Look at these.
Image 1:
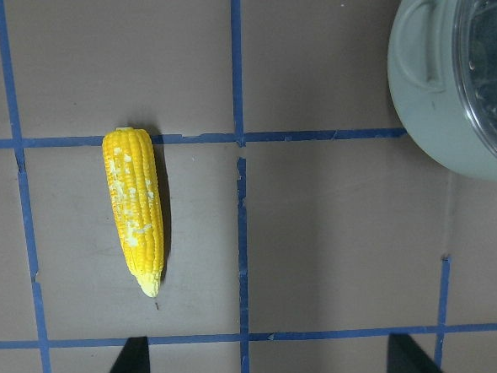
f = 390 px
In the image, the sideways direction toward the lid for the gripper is right.
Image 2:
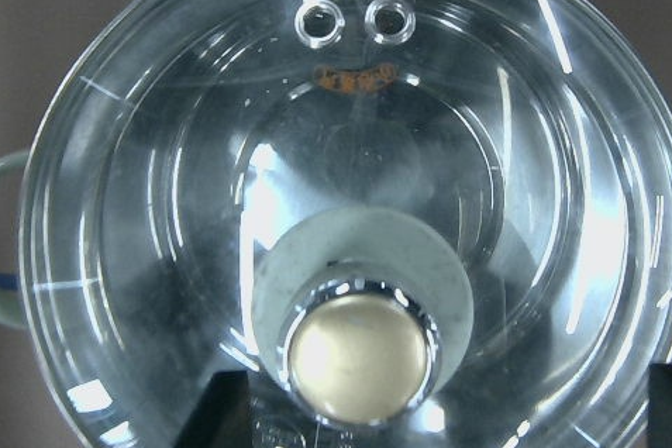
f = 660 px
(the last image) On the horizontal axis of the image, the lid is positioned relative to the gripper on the left.
